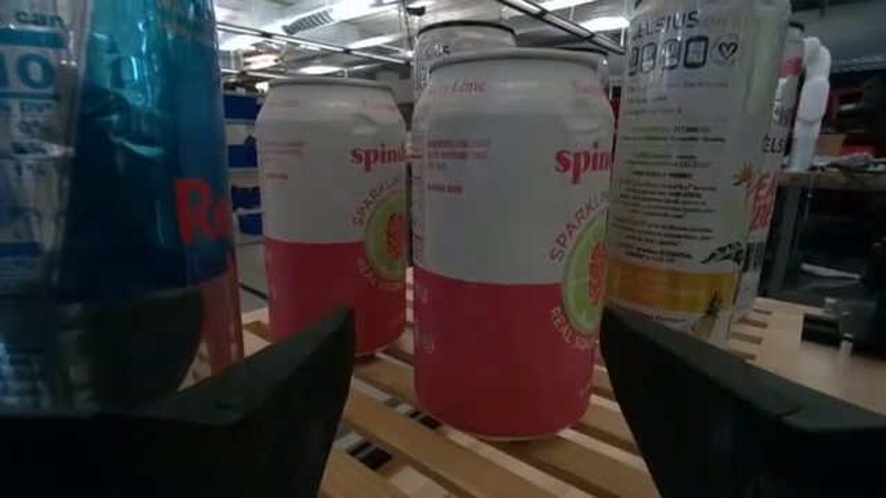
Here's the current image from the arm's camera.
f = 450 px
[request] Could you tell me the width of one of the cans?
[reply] 61 mm
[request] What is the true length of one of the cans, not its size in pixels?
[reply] 120 mm
